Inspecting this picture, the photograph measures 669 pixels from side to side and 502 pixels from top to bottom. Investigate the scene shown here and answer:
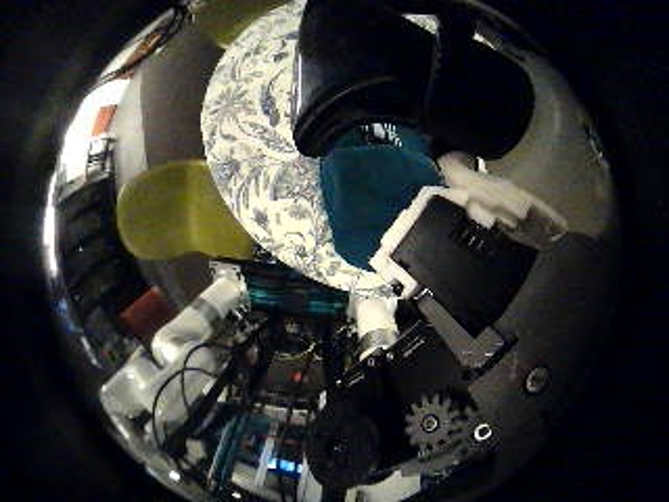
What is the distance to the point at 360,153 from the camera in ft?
0.599

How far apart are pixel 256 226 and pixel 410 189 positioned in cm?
30.2

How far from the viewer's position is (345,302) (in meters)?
0.457

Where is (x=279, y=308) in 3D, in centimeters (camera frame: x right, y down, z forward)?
(-17.8, 20.1, 49.2)

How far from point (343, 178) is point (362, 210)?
0.185ft

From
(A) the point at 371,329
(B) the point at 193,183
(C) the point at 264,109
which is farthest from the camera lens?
(B) the point at 193,183

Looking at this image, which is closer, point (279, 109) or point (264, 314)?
point (279, 109)

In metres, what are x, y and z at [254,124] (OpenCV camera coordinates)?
(-0.156, -0.243, 0.244)

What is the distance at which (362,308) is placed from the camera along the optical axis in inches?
16.45

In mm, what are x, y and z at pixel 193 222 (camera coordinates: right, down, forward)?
(-761, -135, 687)

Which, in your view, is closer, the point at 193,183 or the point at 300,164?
the point at 300,164

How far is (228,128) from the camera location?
247 mm

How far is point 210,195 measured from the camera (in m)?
0.647

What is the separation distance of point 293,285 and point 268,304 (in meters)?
0.132

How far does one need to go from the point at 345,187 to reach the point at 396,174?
0.070 m

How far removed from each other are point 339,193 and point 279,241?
177 mm

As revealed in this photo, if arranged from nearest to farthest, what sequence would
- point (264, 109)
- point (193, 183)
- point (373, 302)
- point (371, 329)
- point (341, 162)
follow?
1. point (341, 162)
2. point (264, 109)
3. point (371, 329)
4. point (373, 302)
5. point (193, 183)

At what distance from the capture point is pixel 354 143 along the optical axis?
20.9 cm

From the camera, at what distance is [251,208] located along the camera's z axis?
0.309 meters

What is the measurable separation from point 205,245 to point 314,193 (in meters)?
0.815

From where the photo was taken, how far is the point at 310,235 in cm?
32.2

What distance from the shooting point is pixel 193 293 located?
158.5cm

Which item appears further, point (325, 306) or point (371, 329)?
point (325, 306)
